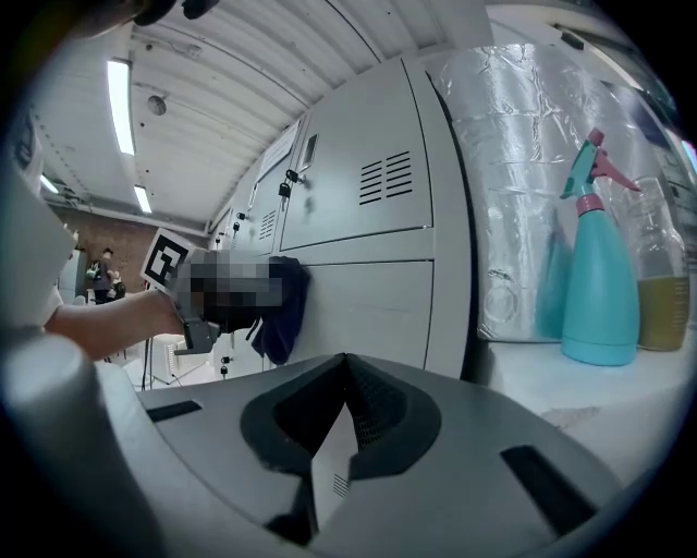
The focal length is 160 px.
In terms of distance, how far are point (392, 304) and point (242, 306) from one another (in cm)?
18.0

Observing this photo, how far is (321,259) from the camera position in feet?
0.736

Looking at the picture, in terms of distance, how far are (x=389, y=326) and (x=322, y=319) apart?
9.2 cm

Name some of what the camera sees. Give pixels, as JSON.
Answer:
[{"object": "teal spray bottle", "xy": [598, 273]}]

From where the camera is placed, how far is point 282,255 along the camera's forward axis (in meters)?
0.290

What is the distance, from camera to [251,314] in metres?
0.209

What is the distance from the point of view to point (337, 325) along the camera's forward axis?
0.637 feet

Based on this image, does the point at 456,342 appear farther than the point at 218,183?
No

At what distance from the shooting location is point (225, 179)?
2043mm

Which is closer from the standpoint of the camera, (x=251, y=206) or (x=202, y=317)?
(x=202, y=317)

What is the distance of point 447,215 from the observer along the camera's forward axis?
0.435 feet

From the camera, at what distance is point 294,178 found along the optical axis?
27.5 cm

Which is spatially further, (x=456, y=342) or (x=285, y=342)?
(x=285, y=342)

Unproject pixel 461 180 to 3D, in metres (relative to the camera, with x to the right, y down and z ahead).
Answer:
(0.107, -0.091, 0.125)

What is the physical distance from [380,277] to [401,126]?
0.205 meters

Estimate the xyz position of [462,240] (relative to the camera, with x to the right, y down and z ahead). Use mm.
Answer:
(98, -31, 123)

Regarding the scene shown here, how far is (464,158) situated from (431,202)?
0.482 feet

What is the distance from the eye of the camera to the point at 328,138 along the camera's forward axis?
0.870 feet
